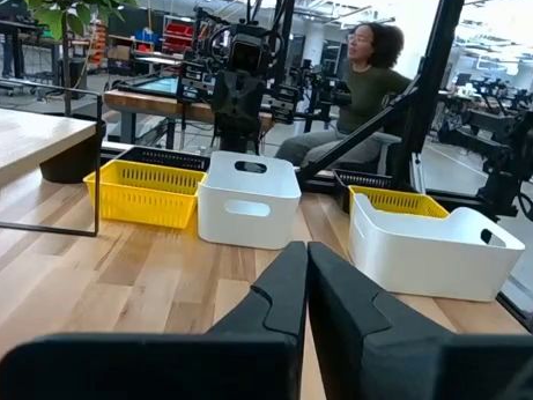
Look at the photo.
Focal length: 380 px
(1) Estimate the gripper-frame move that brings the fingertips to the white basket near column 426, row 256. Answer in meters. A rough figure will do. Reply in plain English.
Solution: In the gripper's frame, the offset from the fingertips to the white basket near column 426, row 256 is 0.17 m to the right, 0.16 m down and 0.30 m forward.
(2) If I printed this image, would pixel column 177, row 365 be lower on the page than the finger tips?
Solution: Yes.
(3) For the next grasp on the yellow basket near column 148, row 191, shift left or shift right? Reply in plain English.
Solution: From the hand's current position, the yellow basket near column 148, row 191 is to the left.
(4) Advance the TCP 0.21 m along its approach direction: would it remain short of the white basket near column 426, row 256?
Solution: yes
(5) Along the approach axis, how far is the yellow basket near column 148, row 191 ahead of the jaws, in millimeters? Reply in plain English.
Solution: The approach-axis offset between the TCP and the yellow basket near column 148, row 191 is 386 mm.
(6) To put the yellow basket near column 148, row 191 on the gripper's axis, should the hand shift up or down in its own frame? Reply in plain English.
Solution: For pointing at the yellow basket near column 148, row 191, the required vertical shift in the gripper's frame is down.
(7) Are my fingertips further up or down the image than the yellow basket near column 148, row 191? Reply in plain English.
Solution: The fingertips are further down in the image.
